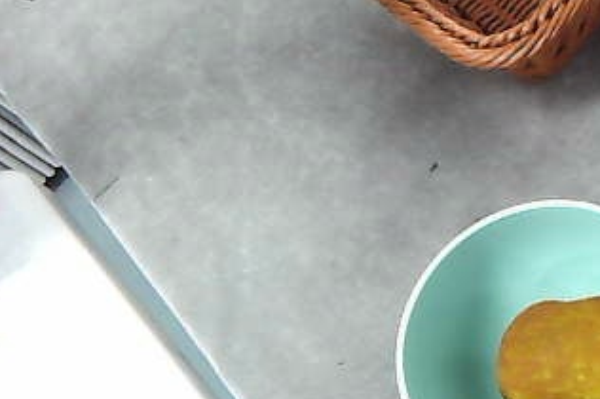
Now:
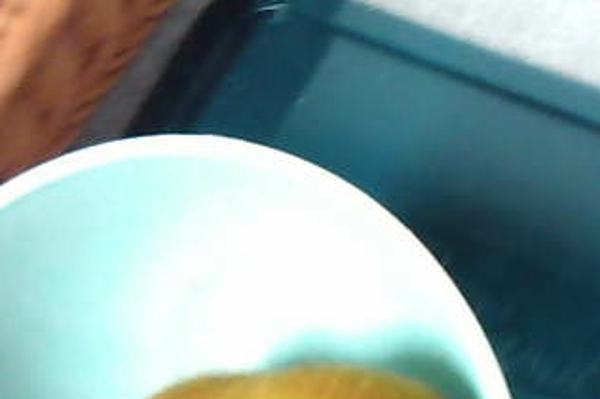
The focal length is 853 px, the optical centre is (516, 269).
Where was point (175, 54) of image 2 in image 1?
out of view
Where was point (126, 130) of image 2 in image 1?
out of view
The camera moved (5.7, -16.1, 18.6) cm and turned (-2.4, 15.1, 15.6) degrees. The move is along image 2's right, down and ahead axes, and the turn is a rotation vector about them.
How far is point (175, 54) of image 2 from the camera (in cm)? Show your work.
Match in image 1: out of view, so can't triangulate
Depth ≈ 26.5 cm
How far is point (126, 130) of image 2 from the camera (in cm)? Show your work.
Match in image 1: out of view, so can't triangulate
Depth ≈ 26.3 cm
